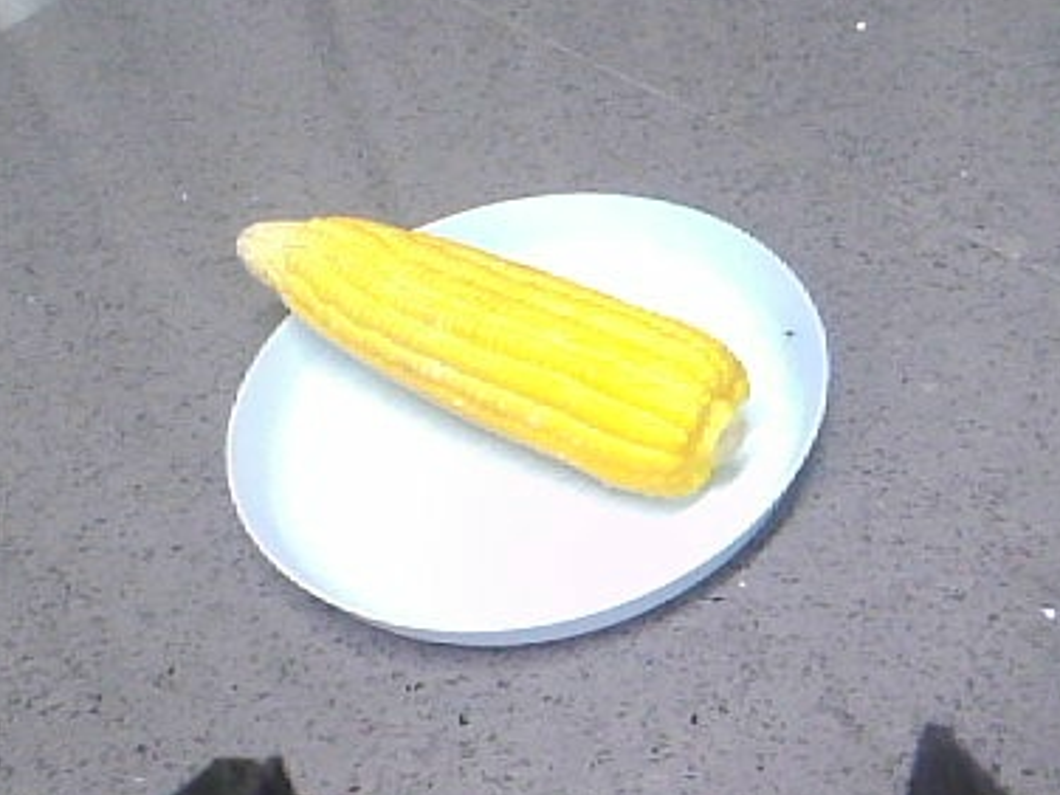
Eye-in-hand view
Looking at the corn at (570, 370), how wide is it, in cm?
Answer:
4.7 cm
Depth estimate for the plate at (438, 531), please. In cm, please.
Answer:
40.4 cm
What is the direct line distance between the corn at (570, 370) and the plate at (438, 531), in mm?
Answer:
63 mm
